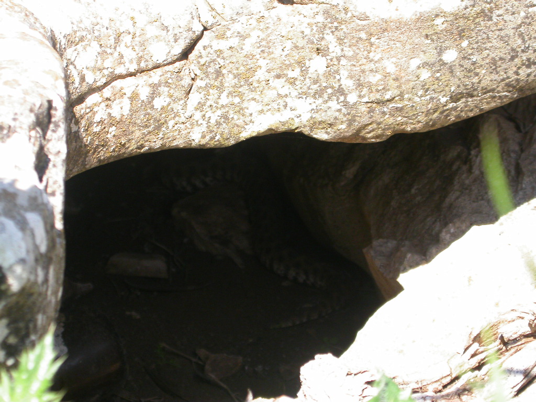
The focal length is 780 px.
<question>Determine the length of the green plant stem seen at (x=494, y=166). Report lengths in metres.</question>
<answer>About 0.100 metres.</answer>
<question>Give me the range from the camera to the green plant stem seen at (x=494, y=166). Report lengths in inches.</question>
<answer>Approximately 30.3 inches.</answer>
